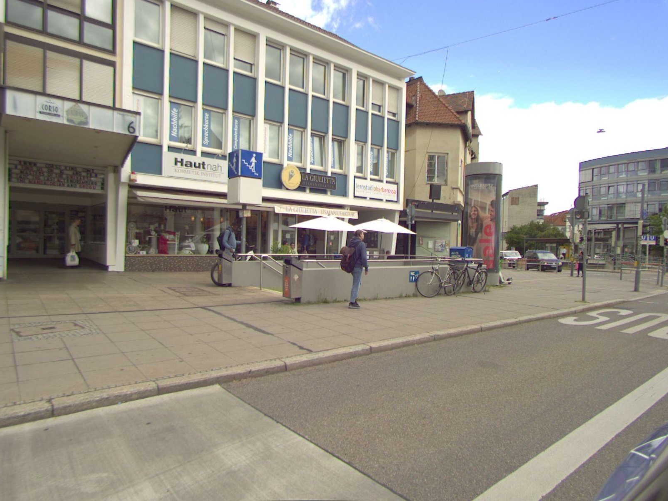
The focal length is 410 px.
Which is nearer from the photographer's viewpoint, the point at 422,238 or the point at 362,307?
the point at 362,307

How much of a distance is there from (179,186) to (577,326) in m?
12.4

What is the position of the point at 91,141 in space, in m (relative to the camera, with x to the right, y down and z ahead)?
(-6.14, -2.65, 10.14)

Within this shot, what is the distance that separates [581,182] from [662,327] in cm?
8399

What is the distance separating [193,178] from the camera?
14513 mm

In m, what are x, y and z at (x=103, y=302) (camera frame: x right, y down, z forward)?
(-4.29, 0.92, 7.49)

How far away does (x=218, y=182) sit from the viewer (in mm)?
15158

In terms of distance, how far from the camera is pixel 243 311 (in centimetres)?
749

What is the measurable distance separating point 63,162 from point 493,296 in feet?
44.7

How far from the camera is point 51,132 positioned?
9371mm

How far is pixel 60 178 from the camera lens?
1259 cm

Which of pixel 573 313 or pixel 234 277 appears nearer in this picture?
pixel 573 313

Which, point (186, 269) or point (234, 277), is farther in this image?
point (186, 269)

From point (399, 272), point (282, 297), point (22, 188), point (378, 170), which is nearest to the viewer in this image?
point (282, 297)

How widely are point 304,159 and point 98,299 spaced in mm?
11871

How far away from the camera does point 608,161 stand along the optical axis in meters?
75.6

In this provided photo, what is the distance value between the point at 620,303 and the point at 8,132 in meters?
16.7

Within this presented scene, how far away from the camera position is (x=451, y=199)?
25.6m

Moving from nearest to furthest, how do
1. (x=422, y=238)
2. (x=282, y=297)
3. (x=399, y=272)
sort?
1. (x=282, y=297)
2. (x=399, y=272)
3. (x=422, y=238)

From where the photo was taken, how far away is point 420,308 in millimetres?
9018

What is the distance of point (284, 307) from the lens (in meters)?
8.10

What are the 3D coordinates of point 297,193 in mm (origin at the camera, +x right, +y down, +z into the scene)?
(-1561, -2320, 17513)

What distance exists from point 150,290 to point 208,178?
21.5ft
